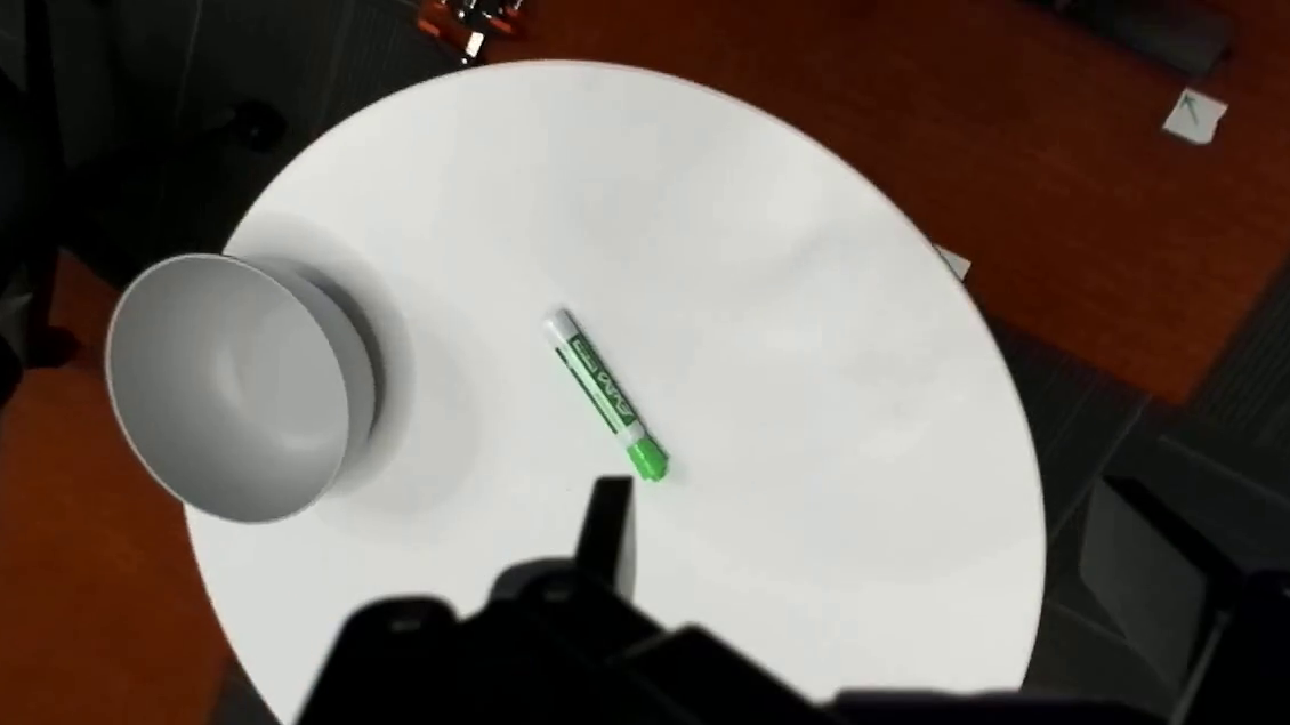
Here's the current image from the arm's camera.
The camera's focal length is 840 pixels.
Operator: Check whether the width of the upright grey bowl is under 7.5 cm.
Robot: No.
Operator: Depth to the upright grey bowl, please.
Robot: 59.3 cm.
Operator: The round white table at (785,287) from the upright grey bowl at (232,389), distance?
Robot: 40.0 cm.
